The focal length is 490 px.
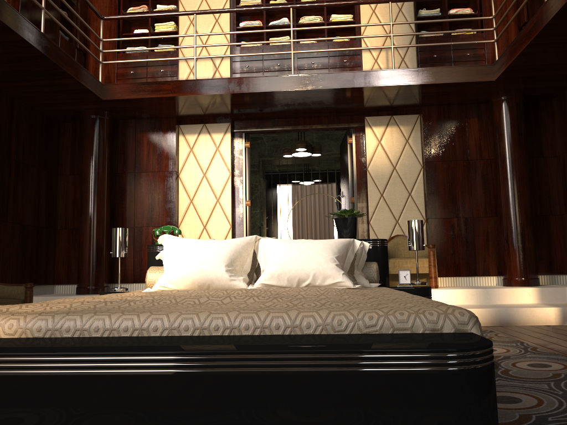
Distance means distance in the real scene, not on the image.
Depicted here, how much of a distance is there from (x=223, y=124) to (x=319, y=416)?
4888 millimetres

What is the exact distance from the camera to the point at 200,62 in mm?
5636

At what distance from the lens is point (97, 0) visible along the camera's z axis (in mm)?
5887

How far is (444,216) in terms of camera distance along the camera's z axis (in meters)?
5.13

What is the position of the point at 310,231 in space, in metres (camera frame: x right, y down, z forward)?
(0.40, 0.28, 7.24)

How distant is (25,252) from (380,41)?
436 cm

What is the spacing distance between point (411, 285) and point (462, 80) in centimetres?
266

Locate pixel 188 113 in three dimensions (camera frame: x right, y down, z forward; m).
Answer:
(-1.04, -1.08, 5.37)

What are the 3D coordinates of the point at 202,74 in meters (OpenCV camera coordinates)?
(-0.93, -1.58, 5.62)

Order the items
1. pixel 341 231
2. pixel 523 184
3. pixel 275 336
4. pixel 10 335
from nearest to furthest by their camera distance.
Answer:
pixel 275 336, pixel 10 335, pixel 341 231, pixel 523 184

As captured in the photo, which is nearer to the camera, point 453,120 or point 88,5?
point 88,5

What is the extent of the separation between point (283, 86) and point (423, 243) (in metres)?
2.46

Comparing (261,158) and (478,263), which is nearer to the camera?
(478,263)

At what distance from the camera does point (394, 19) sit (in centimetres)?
552

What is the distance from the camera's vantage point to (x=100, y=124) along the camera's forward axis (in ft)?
17.0

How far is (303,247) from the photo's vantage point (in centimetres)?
239

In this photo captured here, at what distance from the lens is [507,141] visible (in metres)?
4.81

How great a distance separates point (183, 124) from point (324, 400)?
504cm

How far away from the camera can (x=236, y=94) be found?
15.8ft

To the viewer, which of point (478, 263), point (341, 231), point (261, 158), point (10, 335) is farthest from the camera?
point (261, 158)

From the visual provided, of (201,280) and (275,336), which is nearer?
(275,336)

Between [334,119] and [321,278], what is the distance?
3.58 meters

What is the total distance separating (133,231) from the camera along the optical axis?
17.6 ft
